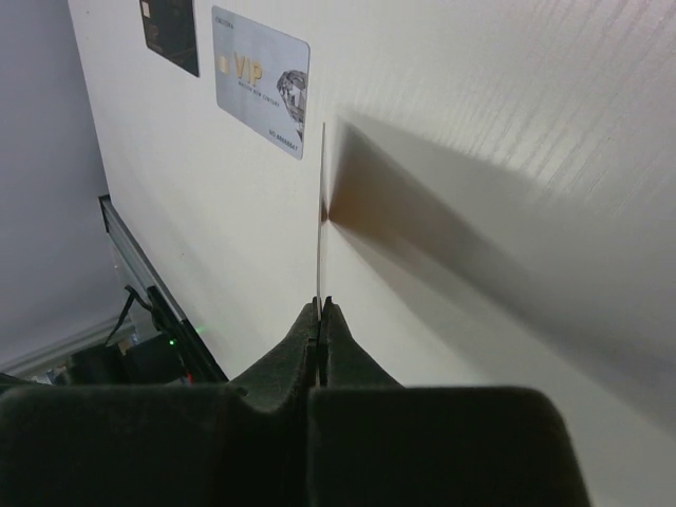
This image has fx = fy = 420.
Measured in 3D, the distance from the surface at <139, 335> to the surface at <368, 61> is 0.831 m.
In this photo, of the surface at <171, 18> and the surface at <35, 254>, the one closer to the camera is the surface at <171, 18>.
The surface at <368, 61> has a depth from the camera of 0.153 m.
